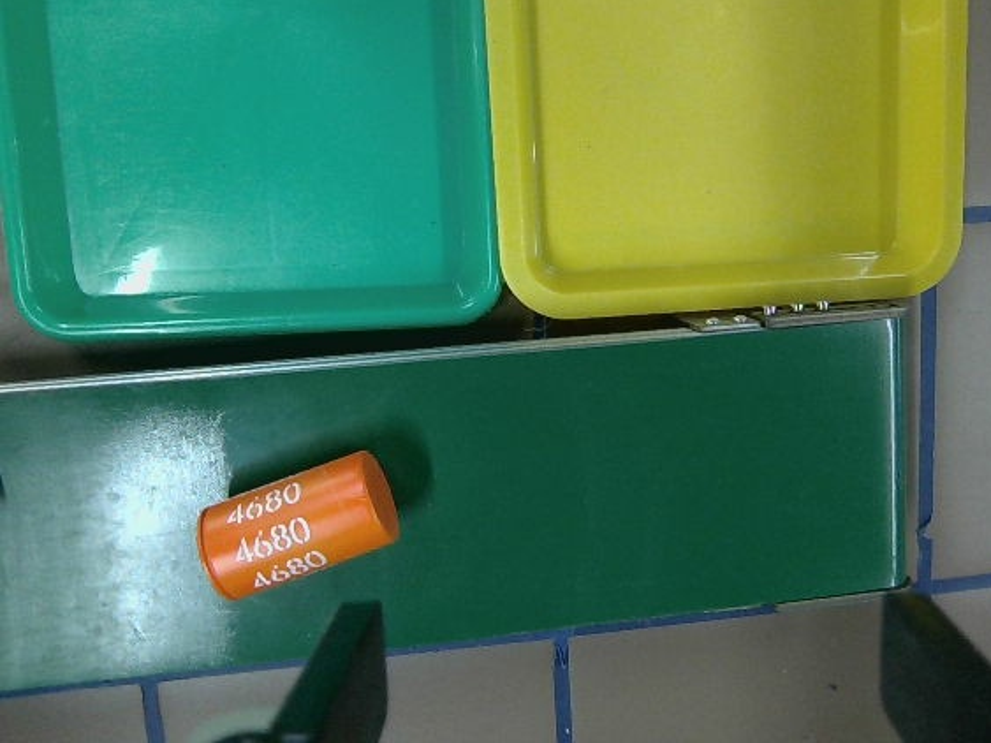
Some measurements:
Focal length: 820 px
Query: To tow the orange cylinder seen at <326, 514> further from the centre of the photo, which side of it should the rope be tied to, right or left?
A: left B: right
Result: A
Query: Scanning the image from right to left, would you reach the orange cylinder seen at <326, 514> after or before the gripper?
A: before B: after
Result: B
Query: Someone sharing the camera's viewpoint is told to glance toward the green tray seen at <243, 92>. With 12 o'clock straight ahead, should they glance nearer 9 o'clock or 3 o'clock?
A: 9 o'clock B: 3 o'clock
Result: A
